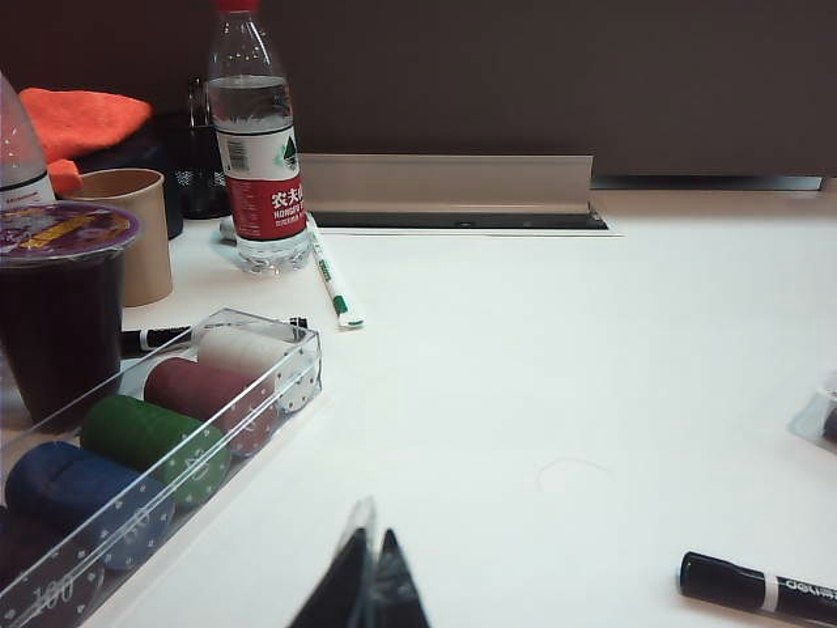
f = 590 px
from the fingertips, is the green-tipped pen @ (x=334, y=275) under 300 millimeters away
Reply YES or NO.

NO

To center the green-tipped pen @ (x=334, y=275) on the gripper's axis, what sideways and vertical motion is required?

77 millimeters to the left / 139 millimeters down

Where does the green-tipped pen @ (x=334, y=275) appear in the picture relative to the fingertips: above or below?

above

